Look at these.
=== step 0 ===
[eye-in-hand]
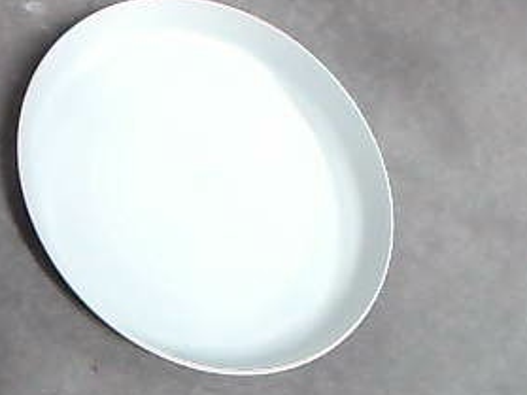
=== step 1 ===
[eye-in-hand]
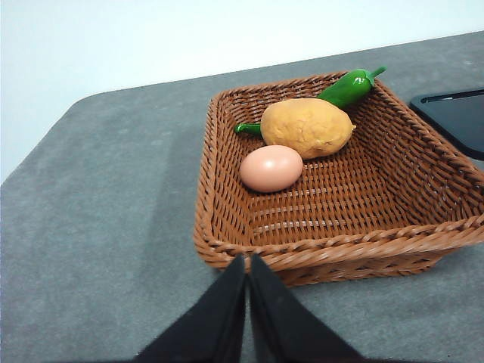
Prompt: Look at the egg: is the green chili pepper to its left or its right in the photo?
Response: right

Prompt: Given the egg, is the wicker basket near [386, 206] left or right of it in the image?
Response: right

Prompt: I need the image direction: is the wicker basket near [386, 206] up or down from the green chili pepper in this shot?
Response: down

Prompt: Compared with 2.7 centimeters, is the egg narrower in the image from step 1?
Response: no

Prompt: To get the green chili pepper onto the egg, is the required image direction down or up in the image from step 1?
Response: down

